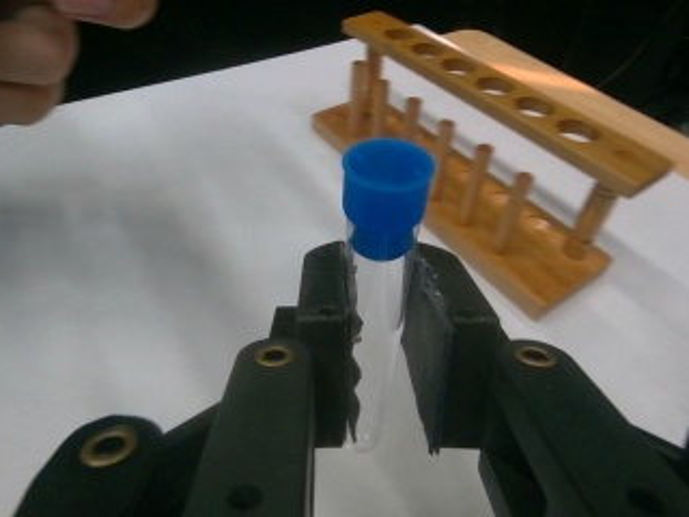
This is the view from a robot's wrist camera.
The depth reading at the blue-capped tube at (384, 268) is 0.08m.
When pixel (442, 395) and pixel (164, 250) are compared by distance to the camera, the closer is pixel (442, 395).
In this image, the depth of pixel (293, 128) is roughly 0.40m.
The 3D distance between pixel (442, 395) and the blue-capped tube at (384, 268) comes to 0.02m.
